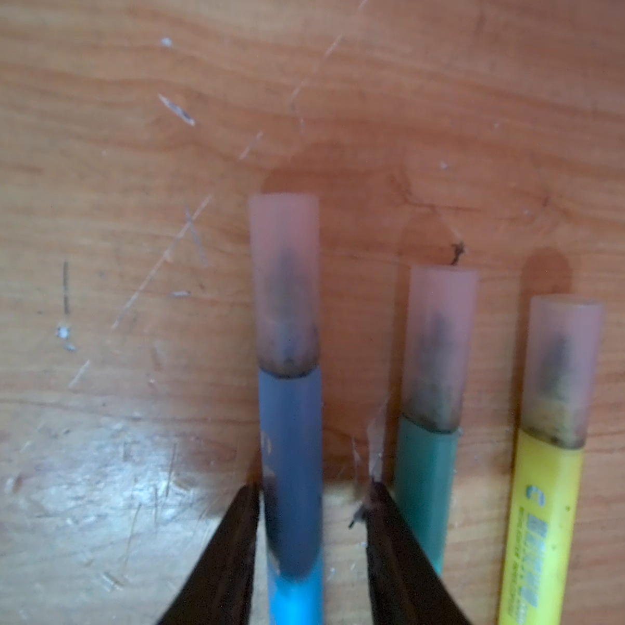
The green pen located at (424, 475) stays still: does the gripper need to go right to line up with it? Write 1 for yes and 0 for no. 1
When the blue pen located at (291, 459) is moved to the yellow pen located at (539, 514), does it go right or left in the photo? right
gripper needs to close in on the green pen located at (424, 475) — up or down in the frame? up
